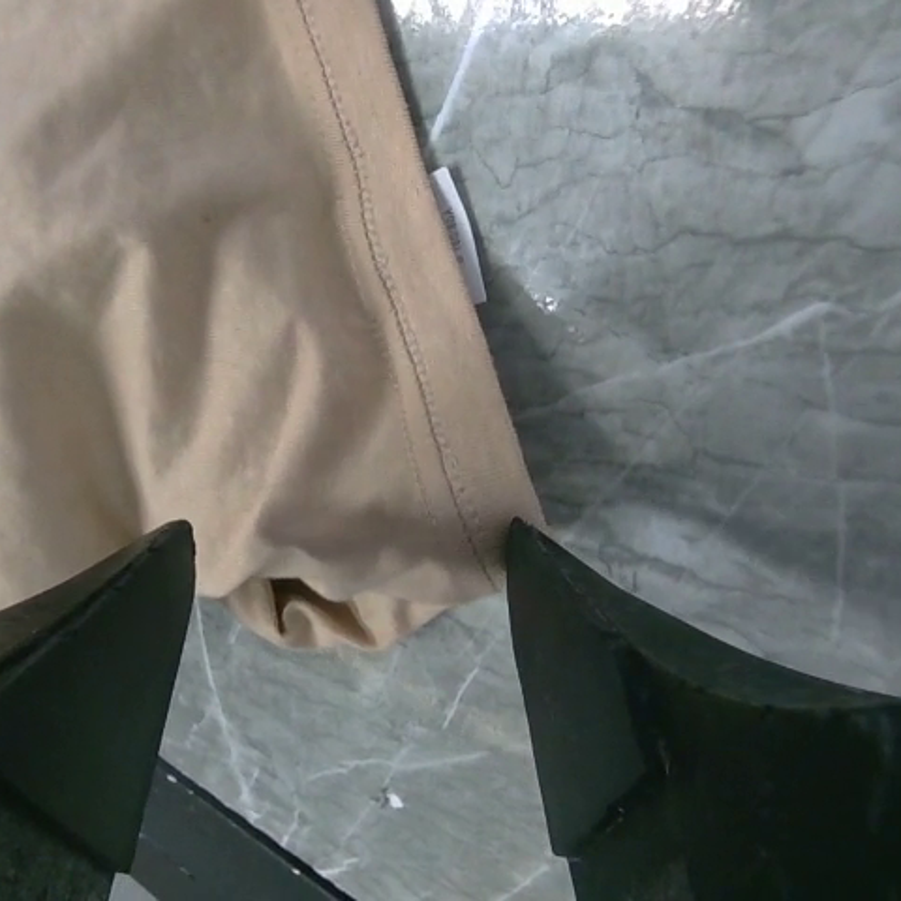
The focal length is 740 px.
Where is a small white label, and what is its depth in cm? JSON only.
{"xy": [453, 207], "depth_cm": 16.2}
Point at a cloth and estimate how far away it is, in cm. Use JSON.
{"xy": [130, 271], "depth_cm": 15.9}
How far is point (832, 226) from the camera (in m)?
0.124
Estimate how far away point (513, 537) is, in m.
0.139
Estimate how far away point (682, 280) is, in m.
0.141
